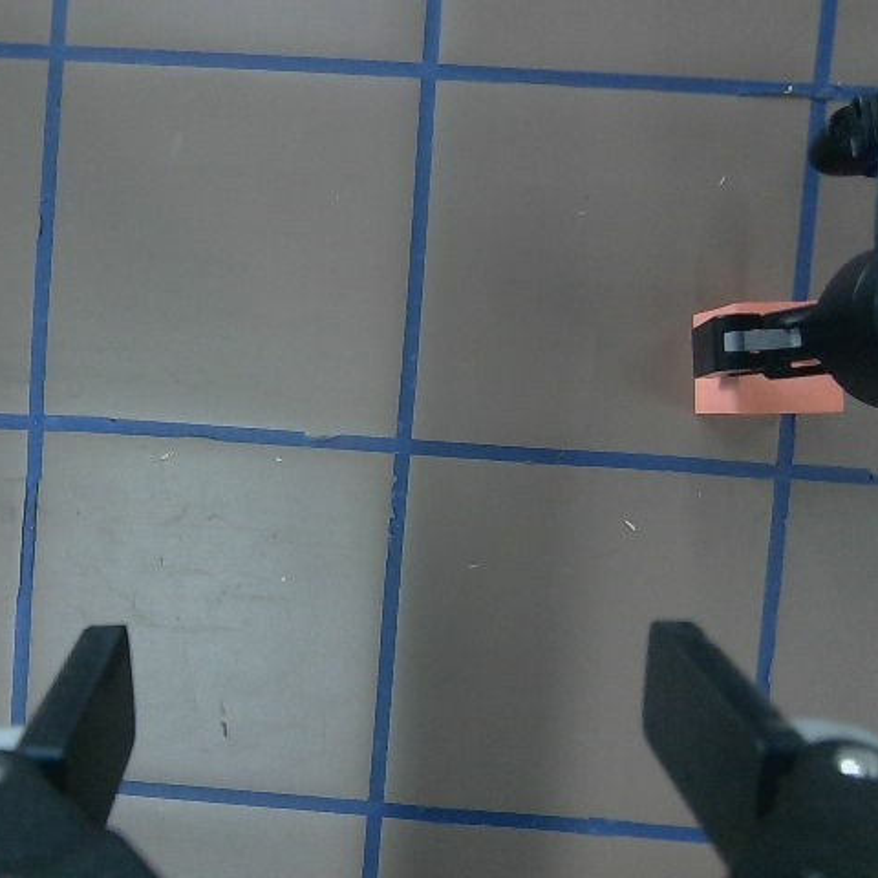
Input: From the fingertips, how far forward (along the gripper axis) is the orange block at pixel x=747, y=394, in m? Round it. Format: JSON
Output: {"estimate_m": 0.34}
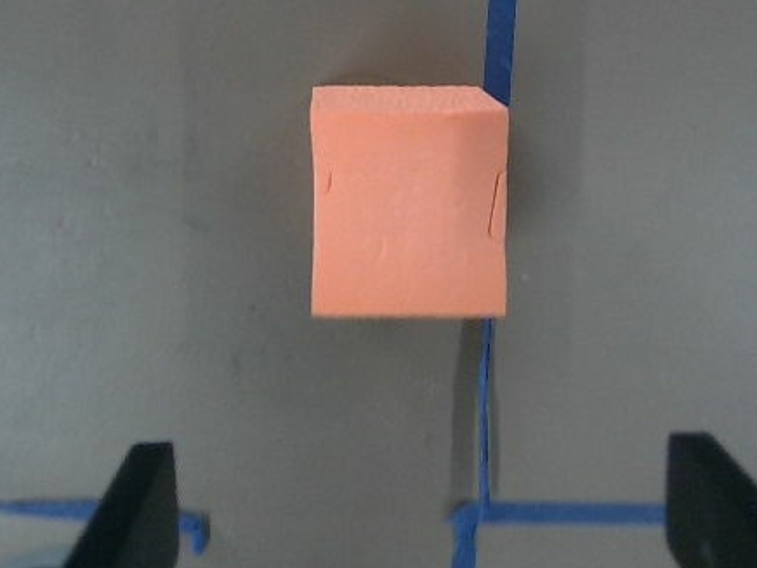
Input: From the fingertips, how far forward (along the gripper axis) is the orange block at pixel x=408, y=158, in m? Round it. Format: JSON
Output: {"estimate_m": 0.08}
